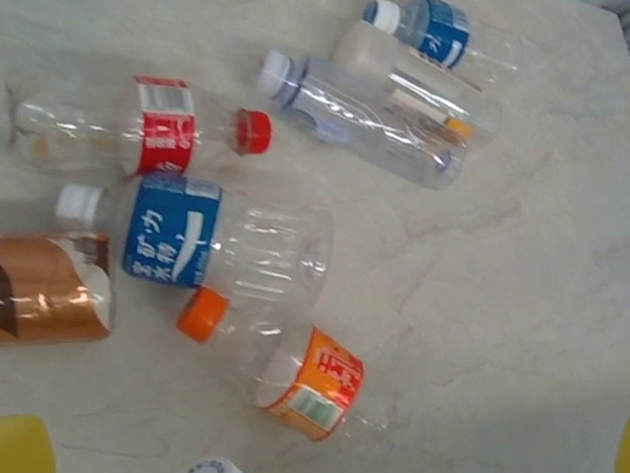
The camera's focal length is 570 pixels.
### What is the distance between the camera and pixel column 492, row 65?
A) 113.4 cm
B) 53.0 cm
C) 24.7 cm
B

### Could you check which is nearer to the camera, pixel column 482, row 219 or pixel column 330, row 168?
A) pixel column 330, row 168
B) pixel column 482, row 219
A

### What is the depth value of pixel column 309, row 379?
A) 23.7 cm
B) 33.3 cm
B

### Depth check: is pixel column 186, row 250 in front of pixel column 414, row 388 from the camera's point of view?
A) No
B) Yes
B

